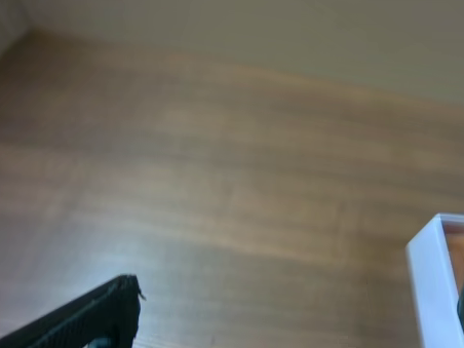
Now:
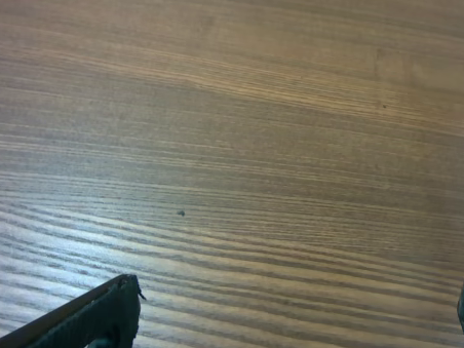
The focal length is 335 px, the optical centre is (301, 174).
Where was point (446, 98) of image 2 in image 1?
[382, 245]
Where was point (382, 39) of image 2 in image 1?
[345, 195]
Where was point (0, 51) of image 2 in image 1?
[106, 226]
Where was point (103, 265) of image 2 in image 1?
out of view
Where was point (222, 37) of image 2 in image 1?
[237, 203]
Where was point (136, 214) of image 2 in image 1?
[187, 342]
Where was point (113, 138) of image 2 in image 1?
[173, 289]
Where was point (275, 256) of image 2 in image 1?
out of view
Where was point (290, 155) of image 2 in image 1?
[275, 298]
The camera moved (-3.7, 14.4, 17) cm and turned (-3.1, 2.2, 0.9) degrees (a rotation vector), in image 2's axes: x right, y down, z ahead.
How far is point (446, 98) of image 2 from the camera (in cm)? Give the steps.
Match in image 1: (382, 245)
Lens distortion: small
With the camera's turn undone = (382, 245) rotated by (3.1, -2.2, -0.9) degrees = (369, 225)
Parallax in y = 225 - 98 = 127 px
Pixels from centre = 225 - 174 = 51 px
Depth = (focal length × move down - pixels from centre × move ahead) / parallax = (335 × 14.4 - 51 × 17) / 127 = (4824 - 867) / 127 = 3957 / 127 = 31.2 cm
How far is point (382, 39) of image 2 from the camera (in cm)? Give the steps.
Match in image 1: (345, 195)
Lens distortion: small
With the camera's turn undone = (345, 195) rotated by (3.1, -2.2, -0.9) degrees = (332, 176)
Parallax in y = 176 - 39 = 137 px
Pixels from centre = 176 - 174 = 2 px
Depth = (focal length × move down - pixels from centre × move ahead) / parallax = (335 × 14.4 - 2 × 17) / 137 = (4824 - 34) / 137 = 4790 / 137 = 35.0 cm
